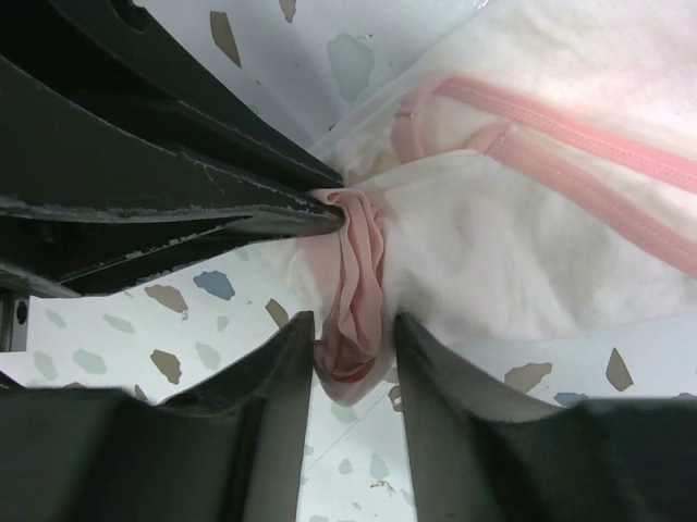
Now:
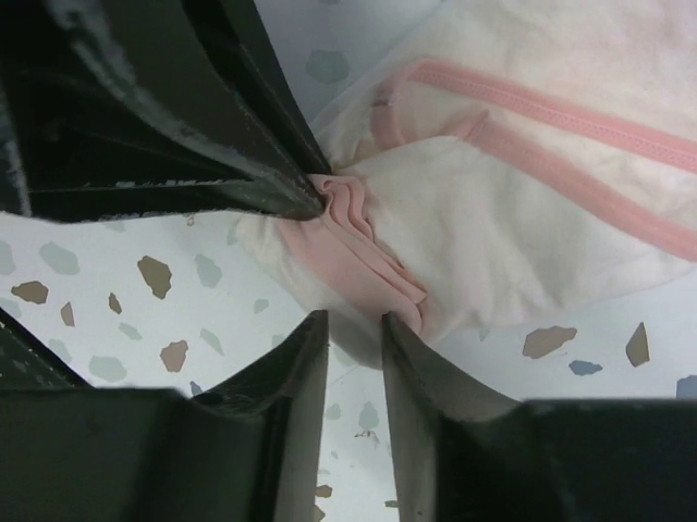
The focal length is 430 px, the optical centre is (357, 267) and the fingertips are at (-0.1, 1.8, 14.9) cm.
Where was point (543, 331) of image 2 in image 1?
[519, 369]
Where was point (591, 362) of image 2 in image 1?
[575, 392]
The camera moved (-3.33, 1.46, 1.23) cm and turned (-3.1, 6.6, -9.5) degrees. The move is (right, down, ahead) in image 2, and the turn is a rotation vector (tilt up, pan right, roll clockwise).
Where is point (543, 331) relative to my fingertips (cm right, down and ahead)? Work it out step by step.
Same point in image 1: (519, 369)
Lens distortion: small
Without the rotation = (519, 369) rotated by (3.1, -6.6, 9.5) degrees = (447, 362)
Shift in x = 447 - 543 = -96 px
Pixels from centre = 447 - 357 = 90 px
Depth = (focal length * move right - pixels from centre * move ahead) / shift = (430 * (-3.33) - 90 * 1.23) / (-96) = (-1431.9 - 110.7) / (-96) = -1542.6 / (-96) = 16.1 cm
Right of the camera = (x - centre x) * depth / focal length = (543 - 357) * 16.1 / 430 = 7.0 cm
Down from the camera = (y - centre y) * depth / focal length = (331 - 267) * 16.1 / 430 = 2.4 cm
From the fingertips = (right, down, depth) - fingertips = (7.0, 2.4, 16.1) - (-0.1, 1.8, 14.9) = (7.1, 0.6, 1.2) cm
Would closing now pinch that exact spot? no
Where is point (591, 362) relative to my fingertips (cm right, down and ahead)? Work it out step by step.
Same point in image 1: (575, 392)
Lens distortion: small
Without the rotation = (575, 392) rotated by (3.1, -6.6, 9.5) degrees = (493, 390)
Shift in x = 493 - 591 = -98 px
Pixels from centre = 493 - 357 = 136 px
Depth = (focal length * move right - pixels from centre * move ahead) / shift = (430 * (-3.33) - 136 * 1.23) / (-98) = (-1431.9 - 167.28) / (-98) = -1599.18 / (-98) = 16.3 cm
Right of the camera: about 9.0 cm
Down from the camera: about 3.7 cm
From the fingertips = (right, down, depth) - fingertips = (9.0, 3.7, 16.3) - (-0.1, 1.8, 14.9) = (9.1, 1.9, 1.4) cm
Would closing now pinch that exact spot? no
